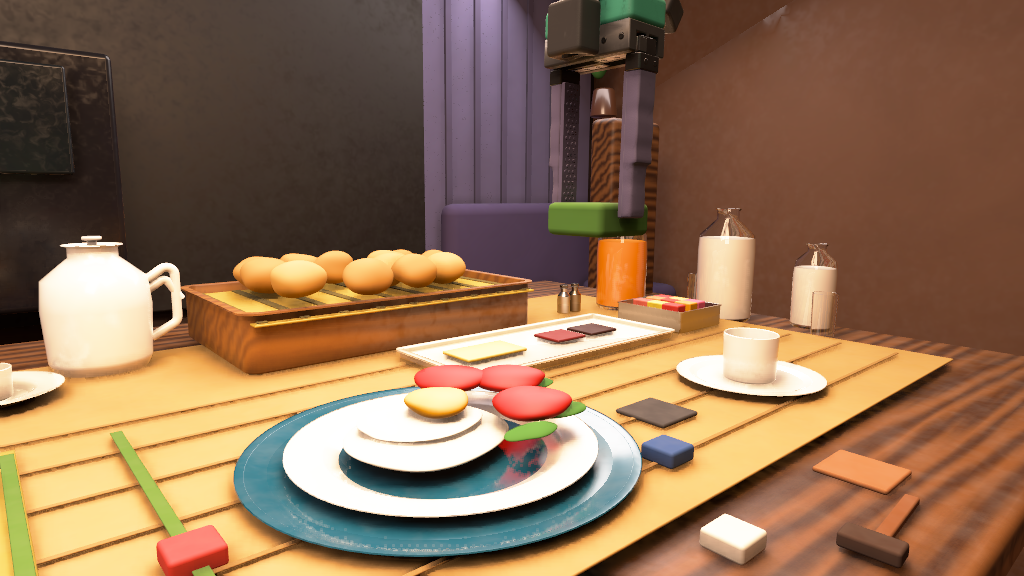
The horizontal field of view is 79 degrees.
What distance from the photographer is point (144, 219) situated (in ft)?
7.46

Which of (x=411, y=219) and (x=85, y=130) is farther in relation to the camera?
(x=411, y=219)

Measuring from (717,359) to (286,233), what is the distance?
191.8 centimetres

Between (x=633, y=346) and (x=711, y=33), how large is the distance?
7.697 ft

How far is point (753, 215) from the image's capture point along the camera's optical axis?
3.14 metres

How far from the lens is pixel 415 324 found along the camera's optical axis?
1.51m

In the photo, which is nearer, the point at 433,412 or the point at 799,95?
the point at 433,412

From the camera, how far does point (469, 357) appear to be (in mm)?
1341

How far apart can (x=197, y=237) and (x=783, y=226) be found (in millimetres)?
2612

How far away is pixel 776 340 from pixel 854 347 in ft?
1.59

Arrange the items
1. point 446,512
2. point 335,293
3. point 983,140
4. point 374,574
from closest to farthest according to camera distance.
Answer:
1. point 374,574
2. point 446,512
3. point 335,293
4. point 983,140

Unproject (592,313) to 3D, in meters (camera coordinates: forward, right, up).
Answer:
(1.843, 0.238, -0.076)

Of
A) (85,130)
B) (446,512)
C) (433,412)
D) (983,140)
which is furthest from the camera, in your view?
(983,140)

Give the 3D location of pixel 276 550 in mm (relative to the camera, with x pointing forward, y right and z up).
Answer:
(650, -246, -274)

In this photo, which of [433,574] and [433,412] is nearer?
[433,574]

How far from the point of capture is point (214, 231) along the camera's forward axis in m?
2.44

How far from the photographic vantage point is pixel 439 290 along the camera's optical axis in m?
1.70

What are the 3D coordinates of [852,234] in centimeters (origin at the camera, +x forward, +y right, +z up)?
(279.3, 152.8, 24.0)

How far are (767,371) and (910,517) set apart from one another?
0.46 m

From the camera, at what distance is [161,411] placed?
1.07 m

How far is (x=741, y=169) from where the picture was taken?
3.16 meters

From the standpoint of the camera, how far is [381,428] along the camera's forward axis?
0.85 meters

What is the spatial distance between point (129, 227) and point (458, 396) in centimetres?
191.3
